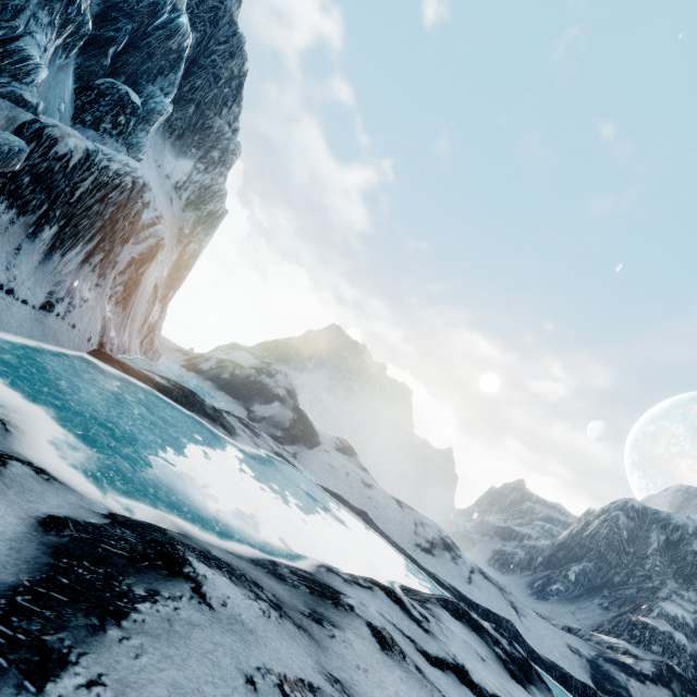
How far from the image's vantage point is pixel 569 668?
22.9 m

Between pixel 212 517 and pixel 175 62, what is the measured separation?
16.3 m

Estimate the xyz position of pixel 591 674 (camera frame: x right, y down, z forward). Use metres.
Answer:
(16.18, 21.69, 23.17)

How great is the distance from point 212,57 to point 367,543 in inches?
1276

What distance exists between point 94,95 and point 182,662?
15.5 m

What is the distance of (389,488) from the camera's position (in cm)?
7606

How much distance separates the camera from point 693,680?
27.9 m

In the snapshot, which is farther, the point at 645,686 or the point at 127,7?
the point at 645,686

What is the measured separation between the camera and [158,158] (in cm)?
2062

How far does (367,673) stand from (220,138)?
101 feet

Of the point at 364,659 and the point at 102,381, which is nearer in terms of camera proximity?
the point at 364,659

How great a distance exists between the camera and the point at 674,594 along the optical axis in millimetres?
38156

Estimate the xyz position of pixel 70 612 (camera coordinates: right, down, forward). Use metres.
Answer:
(-1.88, 1.79, 2.36)

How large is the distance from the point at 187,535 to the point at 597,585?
54.9 meters

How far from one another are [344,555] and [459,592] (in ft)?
41.7

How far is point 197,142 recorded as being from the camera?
24109mm

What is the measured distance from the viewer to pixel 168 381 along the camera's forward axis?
1691 cm

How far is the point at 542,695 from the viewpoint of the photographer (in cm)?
1109

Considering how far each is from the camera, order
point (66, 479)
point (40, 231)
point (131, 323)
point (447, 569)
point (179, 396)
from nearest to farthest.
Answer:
point (66, 479) < point (40, 231) < point (179, 396) < point (131, 323) < point (447, 569)

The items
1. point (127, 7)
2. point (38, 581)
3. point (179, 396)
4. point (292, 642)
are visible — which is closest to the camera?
point (38, 581)

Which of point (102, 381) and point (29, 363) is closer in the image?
point (29, 363)

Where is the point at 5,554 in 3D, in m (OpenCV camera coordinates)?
(-2.69, 1.62, 2.74)

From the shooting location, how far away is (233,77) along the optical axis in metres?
26.4
